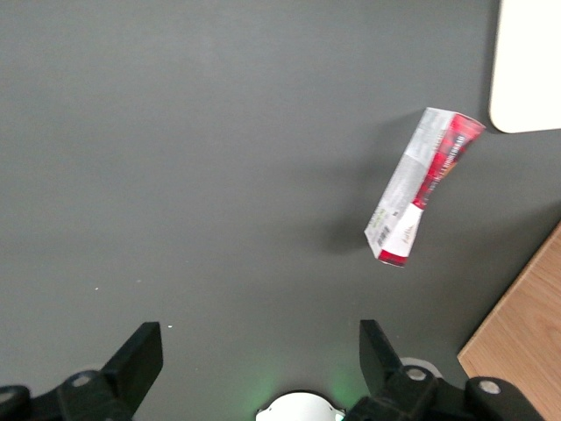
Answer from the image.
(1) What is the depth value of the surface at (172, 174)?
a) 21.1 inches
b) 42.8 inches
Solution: a)
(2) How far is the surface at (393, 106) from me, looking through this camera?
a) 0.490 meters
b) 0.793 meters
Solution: a)
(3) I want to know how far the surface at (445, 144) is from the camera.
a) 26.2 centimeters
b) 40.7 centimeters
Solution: b)
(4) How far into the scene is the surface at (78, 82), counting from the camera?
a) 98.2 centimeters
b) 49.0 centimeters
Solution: b)
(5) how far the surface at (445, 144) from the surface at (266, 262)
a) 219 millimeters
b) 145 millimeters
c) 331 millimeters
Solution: c)
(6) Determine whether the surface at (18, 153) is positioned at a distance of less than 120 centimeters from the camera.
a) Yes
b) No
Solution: a)
